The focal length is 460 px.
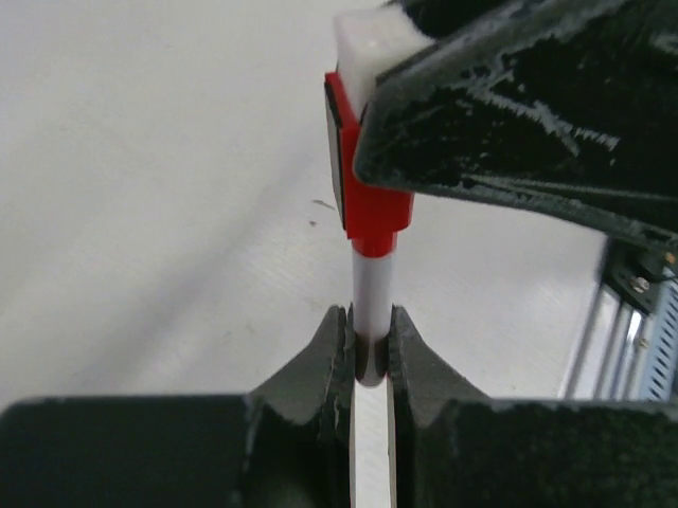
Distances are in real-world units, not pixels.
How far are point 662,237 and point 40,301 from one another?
0.256 m

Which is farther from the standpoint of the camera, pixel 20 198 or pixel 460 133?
pixel 20 198

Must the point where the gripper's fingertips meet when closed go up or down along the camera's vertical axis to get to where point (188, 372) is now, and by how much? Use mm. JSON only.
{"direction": "down", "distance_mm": 43}

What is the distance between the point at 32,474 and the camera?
0.106 ft

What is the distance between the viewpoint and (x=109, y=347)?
239 millimetres

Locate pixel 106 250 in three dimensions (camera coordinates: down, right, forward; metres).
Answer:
(-0.002, -0.120, 0.249)

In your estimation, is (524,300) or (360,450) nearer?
(360,450)

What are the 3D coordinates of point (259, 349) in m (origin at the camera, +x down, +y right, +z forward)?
(0.055, -0.045, 0.267)

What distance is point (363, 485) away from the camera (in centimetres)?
26.8

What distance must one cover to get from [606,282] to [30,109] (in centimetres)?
44.5

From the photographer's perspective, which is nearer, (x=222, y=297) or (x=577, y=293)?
(x=222, y=297)

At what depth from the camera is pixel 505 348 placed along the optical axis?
33.7cm

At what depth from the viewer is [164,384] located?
0.244 m

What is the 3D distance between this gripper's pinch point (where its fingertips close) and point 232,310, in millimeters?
138

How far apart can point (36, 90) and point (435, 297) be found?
26.5 cm

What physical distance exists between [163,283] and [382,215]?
0.204 metres

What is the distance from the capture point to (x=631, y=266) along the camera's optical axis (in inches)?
16.33

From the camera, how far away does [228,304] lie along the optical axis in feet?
0.874

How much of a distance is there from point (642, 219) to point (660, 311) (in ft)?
1.496

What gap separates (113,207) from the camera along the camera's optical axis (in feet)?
0.838

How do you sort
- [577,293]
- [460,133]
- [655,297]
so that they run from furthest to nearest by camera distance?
1. [655,297]
2. [577,293]
3. [460,133]

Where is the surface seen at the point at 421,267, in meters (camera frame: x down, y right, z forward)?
(0.009, 0.059, 0.325)

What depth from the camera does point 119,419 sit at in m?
0.034

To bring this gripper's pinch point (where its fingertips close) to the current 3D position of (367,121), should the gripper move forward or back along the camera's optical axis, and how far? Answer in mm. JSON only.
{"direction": "back", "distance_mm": 90}

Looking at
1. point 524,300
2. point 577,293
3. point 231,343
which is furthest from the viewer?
point 577,293

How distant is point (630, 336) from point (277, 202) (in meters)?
0.342

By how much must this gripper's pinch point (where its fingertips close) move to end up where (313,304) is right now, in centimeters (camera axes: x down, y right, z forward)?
(1.1, -2.7, 13.8)
